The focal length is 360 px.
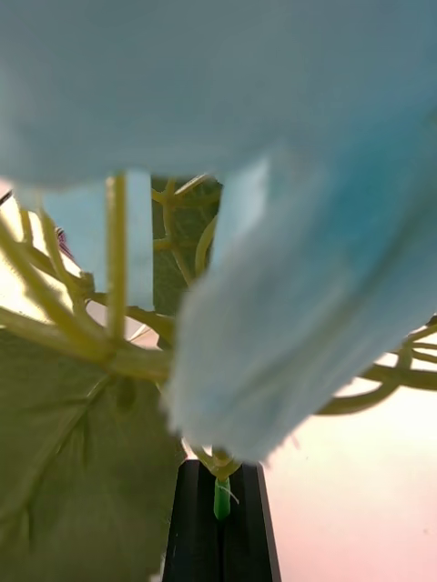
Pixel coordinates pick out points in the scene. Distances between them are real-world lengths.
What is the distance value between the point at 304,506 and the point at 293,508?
0.045ft

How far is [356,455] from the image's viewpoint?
0.375m

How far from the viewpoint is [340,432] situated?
0.405 m

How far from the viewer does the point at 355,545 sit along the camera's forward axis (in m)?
0.321

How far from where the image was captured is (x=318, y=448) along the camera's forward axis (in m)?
0.411

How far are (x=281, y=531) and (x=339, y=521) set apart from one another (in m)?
0.068

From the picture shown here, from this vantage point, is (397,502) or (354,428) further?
(354,428)

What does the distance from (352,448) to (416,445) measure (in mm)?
66

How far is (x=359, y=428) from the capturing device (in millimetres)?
391

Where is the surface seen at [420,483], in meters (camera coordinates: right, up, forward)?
(0.184, -0.171, 0.316)

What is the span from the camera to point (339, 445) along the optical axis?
396 millimetres

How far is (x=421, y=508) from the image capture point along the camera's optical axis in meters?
0.303

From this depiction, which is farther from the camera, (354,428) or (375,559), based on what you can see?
(354,428)

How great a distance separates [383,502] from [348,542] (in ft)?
0.162

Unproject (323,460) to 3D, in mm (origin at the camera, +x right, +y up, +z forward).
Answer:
(123, -189, 397)

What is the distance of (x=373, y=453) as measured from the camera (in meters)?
0.362

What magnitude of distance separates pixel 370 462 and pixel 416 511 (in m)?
0.059

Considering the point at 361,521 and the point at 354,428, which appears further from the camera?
the point at 354,428

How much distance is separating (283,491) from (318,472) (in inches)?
1.91

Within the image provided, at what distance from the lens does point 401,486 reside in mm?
325

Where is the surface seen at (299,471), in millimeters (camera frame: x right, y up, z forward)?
(98, -207, 410)
